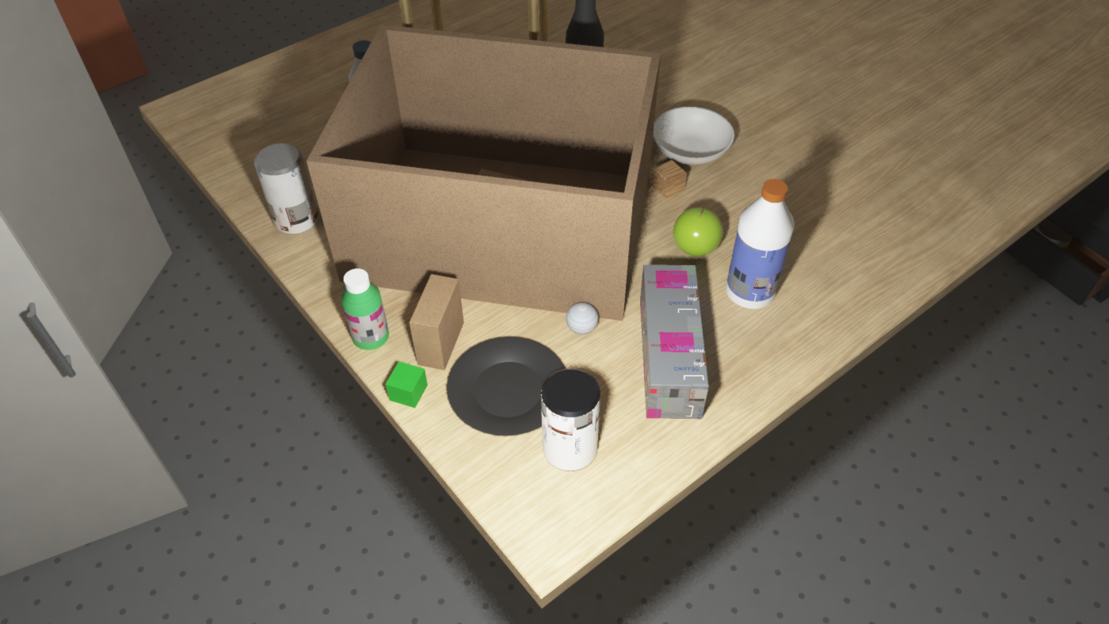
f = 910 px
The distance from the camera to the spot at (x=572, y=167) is 1425 mm.
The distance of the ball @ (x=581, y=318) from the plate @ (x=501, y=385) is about 135 mm.
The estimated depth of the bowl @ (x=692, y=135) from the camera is 1478 mm.
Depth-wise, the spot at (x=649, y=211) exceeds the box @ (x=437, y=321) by 251 mm.
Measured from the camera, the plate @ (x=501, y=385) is 1161 mm away.
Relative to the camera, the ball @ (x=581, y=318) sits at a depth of 1187 mm.
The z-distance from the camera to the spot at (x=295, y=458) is 1868 mm.
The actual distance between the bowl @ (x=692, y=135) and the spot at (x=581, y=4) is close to 274 mm.
